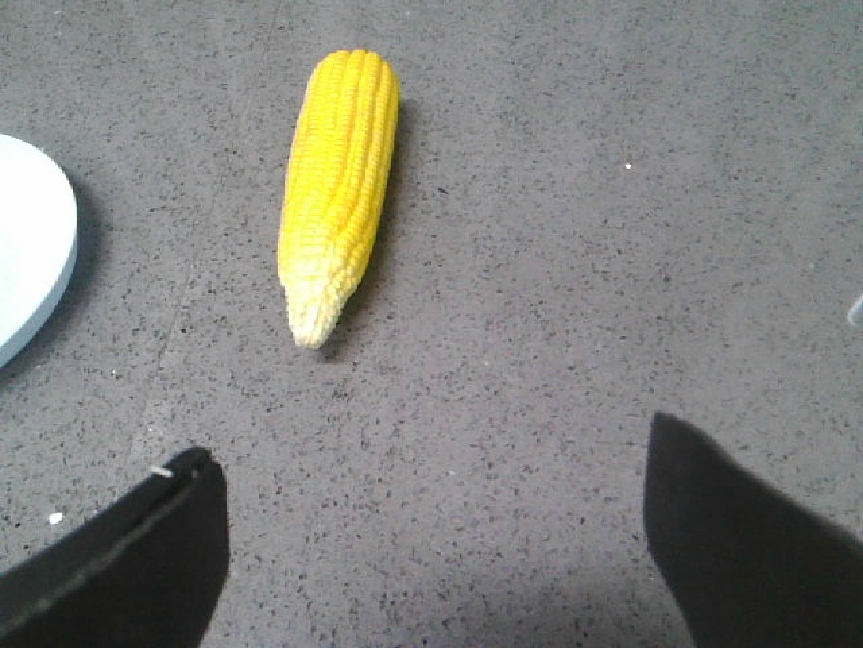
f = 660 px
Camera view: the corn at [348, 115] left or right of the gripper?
left
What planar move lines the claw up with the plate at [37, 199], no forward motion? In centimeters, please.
left: 20.8, up: 0.2
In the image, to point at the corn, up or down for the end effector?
up
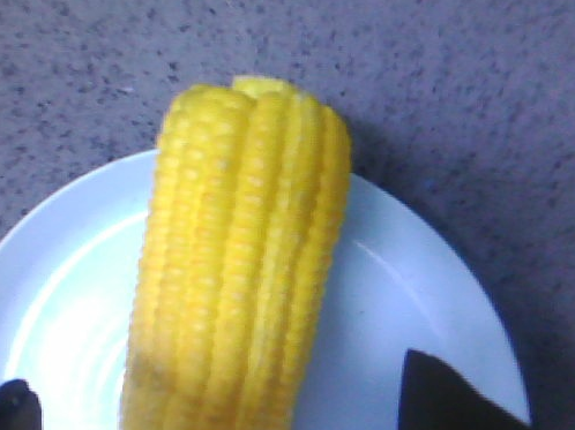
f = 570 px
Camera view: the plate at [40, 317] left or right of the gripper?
left
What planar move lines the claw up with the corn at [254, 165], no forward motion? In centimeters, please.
right: 0.6, up: 4.5
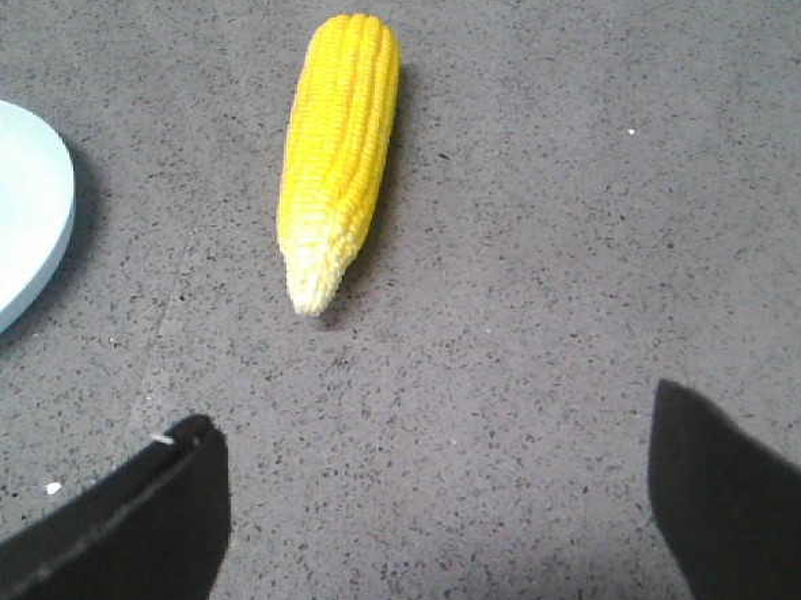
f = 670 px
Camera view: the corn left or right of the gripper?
left
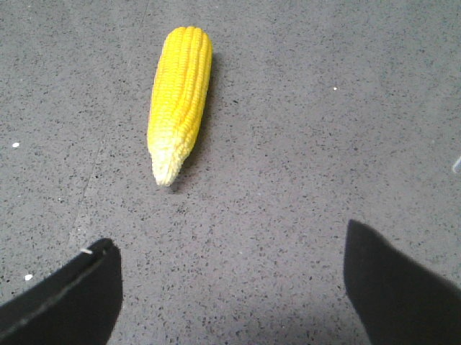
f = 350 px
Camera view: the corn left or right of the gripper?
left
